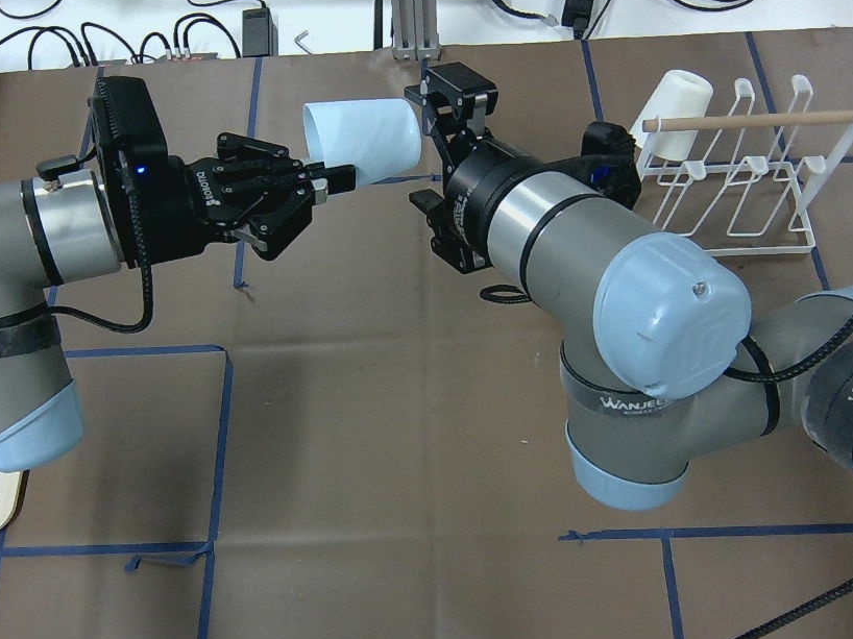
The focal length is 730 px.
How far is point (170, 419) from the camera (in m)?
0.865
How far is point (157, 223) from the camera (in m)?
0.506
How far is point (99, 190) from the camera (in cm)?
50.5
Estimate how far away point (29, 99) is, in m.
1.090
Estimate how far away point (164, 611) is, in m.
0.774
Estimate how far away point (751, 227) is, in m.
0.919
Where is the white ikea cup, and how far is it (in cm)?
(680, 94), 81.9 cm
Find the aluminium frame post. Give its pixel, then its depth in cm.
(415, 37), 103.4 cm
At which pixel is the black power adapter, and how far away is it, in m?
(259, 31), 1.207 m
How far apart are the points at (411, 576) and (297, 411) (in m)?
0.232
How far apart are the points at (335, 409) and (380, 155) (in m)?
0.358
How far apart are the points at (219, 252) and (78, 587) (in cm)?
43.1
